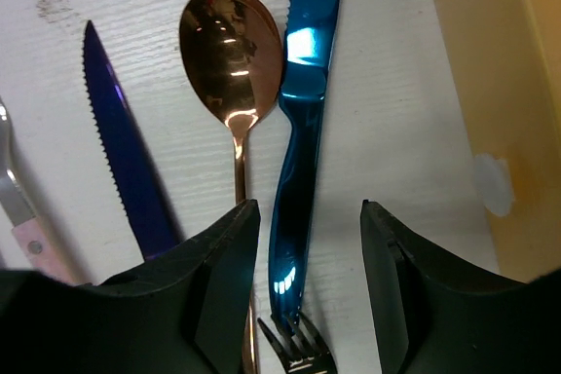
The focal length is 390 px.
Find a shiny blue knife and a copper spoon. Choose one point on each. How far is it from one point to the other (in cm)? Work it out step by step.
Shiny blue knife: at (307, 70), depth ≈ 15.3 cm
Copper spoon: at (232, 46), depth ≈ 13.5 cm
Offset in the image plane ≈ 2.7 cm
Depth offset = 15.3 - 13.5 = 1.8 cm
Straight-line distance = √(offset in the image plane² + depth offset²) = √(2.7² + 1.8²) = 3.2 cm
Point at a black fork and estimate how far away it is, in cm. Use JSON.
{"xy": [307, 362], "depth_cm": 17.4}
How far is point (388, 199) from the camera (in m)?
0.164
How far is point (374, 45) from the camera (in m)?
0.154
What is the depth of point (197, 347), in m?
0.075
